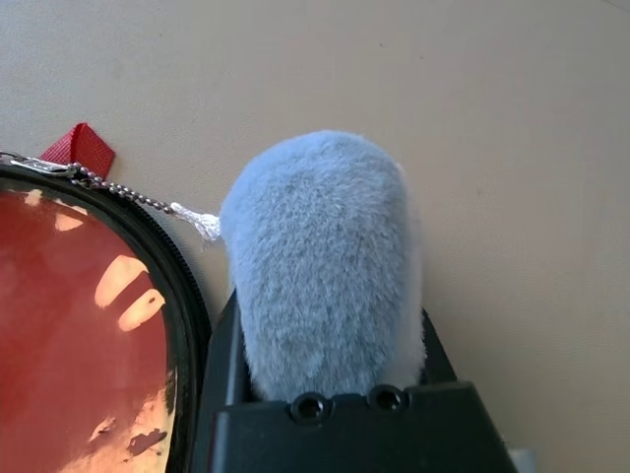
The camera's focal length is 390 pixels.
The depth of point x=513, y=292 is 0.16 m.
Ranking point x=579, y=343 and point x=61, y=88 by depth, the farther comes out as point x=61, y=88.
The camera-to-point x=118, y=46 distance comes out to 0.20 m.
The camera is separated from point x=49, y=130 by 0.19 m.
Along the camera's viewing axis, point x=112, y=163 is 0.19 m out.
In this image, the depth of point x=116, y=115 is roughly 0.19 m.
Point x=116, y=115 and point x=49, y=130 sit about 0.03 m from each other.
